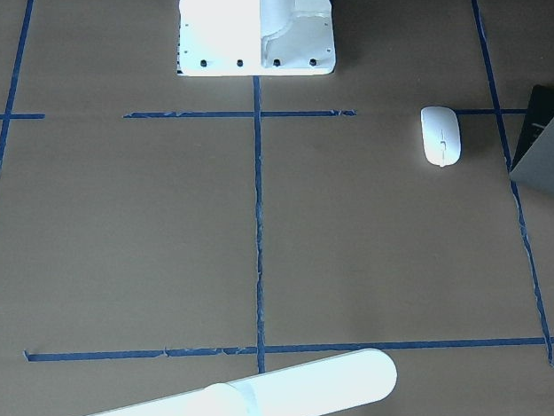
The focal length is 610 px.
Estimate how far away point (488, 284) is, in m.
0.89
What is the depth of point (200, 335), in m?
0.84
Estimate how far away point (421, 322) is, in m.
0.86
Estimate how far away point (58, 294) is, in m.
0.85
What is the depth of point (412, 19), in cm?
110.2
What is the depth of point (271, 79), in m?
1.03
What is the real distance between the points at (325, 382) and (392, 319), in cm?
40.0
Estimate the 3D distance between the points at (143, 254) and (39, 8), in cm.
52.6
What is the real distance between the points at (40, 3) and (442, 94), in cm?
72.0
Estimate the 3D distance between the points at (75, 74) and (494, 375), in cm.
81.1
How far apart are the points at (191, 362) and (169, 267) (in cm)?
14.7
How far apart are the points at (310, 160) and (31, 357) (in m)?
0.50
